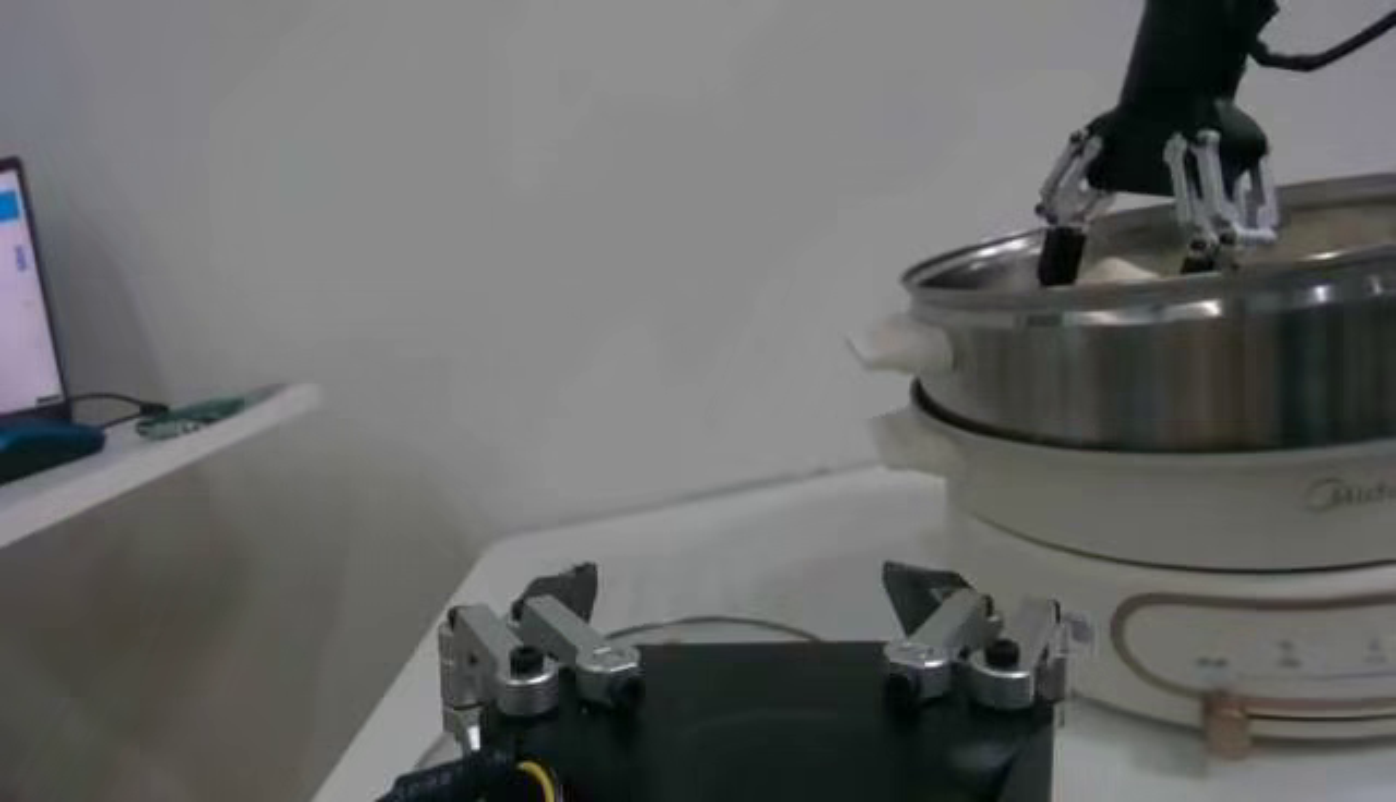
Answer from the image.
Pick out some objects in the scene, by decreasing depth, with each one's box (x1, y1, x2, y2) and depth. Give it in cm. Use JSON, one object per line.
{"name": "laptop", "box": [0, 157, 68, 421], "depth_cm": 66.0}
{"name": "blue computer mouse", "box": [0, 421, 107, 484], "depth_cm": 45.1}
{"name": "white electric cooker", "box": [851, 177, 1396, 754], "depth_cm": 28.9}

